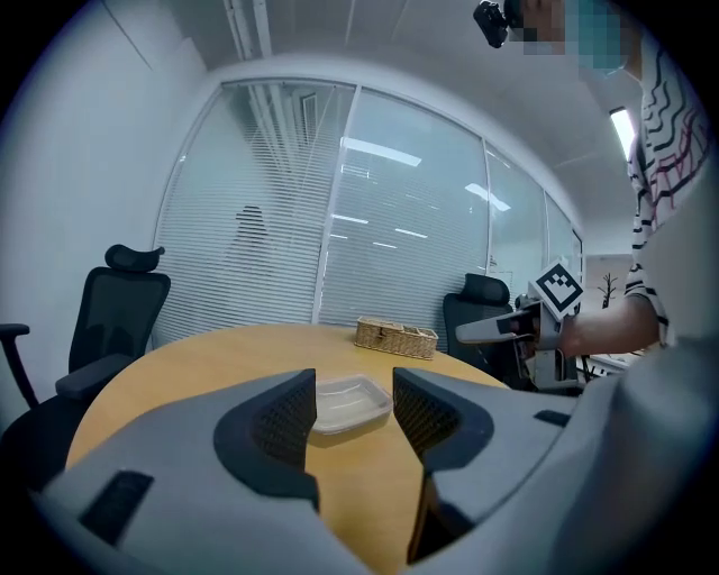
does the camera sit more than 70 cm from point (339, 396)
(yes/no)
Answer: No
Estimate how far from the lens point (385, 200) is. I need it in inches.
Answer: 36.5
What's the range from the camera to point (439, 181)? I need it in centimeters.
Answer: 98.9
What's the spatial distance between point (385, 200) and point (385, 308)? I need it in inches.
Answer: 24.8
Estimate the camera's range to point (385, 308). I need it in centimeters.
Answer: 95.8
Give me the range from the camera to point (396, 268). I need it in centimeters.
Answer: 96.0
